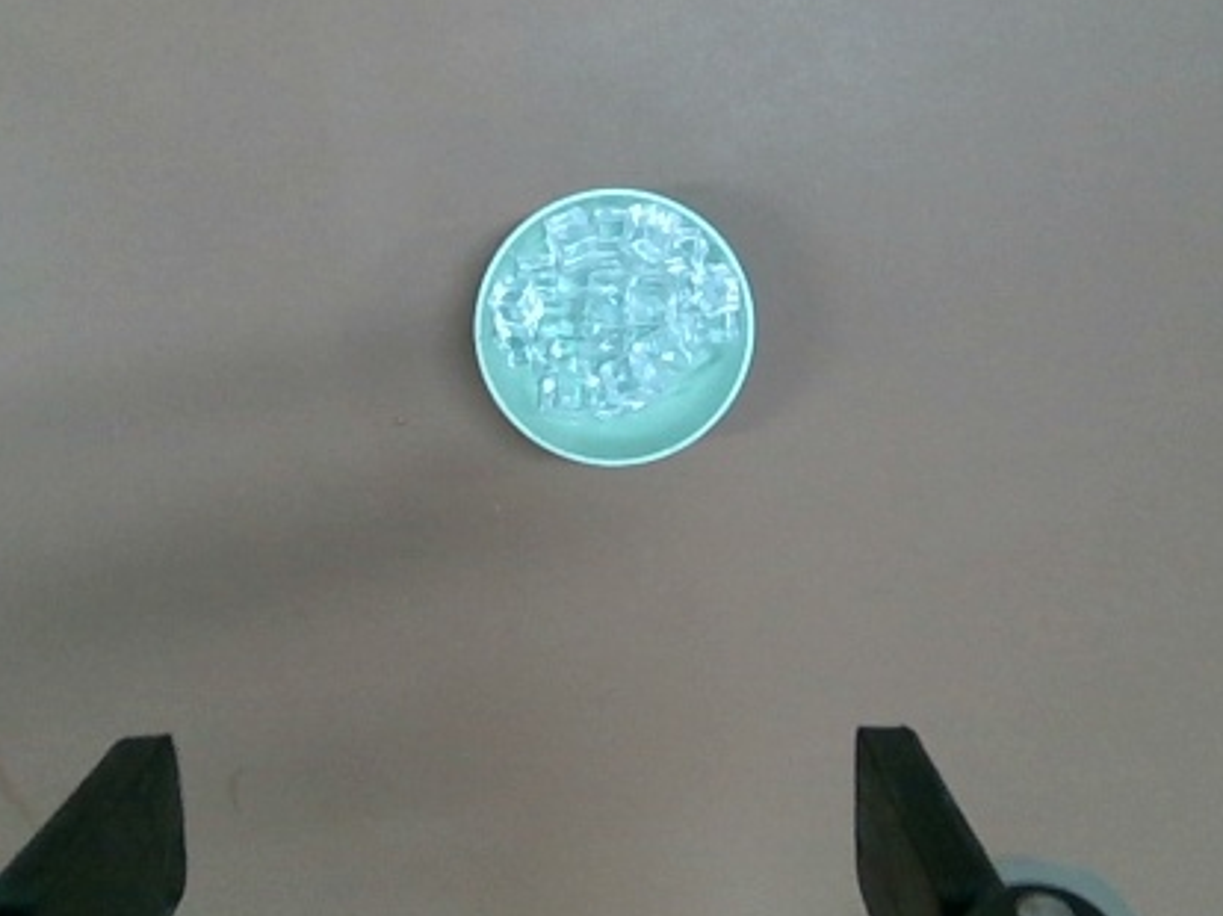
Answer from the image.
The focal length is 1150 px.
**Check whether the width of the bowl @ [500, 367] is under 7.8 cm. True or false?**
False

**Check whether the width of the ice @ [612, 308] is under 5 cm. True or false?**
False

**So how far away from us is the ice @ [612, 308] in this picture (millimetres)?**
It's roughly 564 mm from the lens.

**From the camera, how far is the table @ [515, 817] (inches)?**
That's 25.2 in.

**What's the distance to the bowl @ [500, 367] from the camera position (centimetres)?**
Depth: 55.6 cm.

